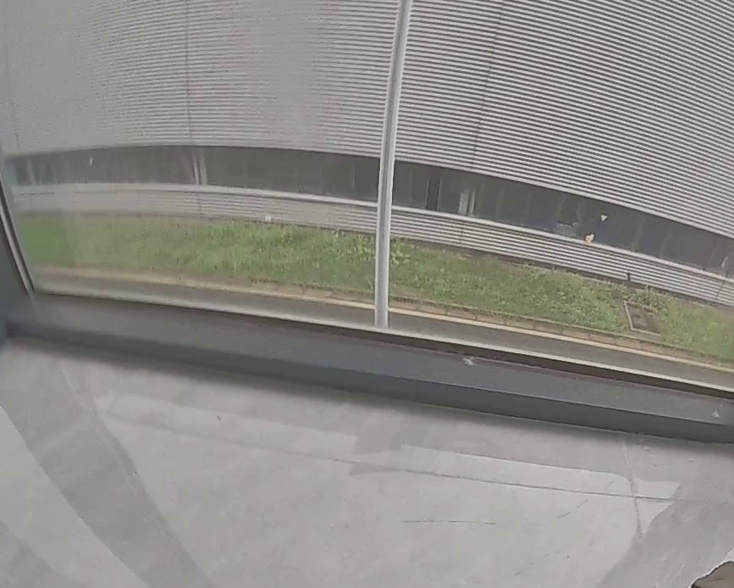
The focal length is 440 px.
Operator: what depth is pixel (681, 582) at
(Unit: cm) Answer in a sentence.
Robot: The scene depth at pixel (681, 582) is 35.5 cm.
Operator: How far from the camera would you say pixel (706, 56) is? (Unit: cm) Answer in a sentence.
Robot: The image puts pixel (706, 56) at a depth of 37.2 cm.
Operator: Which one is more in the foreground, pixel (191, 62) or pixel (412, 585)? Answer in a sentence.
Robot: Of pixel (191, 62) and pixel (412, 585), nearest the camera position is pixel (412, 585).
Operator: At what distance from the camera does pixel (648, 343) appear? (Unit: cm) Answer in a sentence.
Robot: From where the picture was taken, pixel (648, 343) is about 57.6 cm away.
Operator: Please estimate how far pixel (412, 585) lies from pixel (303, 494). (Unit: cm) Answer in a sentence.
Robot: The distance from pixel (412, 585) to pixel (303, 494) is 17.7 cm.
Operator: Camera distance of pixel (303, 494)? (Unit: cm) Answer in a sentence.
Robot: Pixel (303, 494) has a depth from the camera of 52.1 cm.
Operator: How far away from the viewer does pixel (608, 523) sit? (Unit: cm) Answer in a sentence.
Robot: Seen from the camera, pixel (608, 523) lies at a depth of 44.3 cm.
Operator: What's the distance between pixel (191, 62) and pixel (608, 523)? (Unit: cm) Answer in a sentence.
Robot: The distance from pixel (191, 62) to pixel (608, 523) is 79.1 cm.
